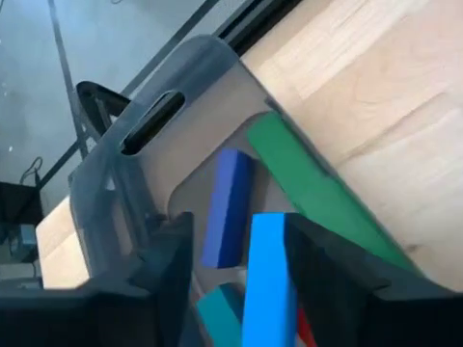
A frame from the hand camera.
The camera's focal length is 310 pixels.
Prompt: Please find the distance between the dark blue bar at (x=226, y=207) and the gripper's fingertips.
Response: ~0.086 m

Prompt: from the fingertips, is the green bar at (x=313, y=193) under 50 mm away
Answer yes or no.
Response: no

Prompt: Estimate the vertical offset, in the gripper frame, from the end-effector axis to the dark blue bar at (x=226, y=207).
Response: down: 0.029 m

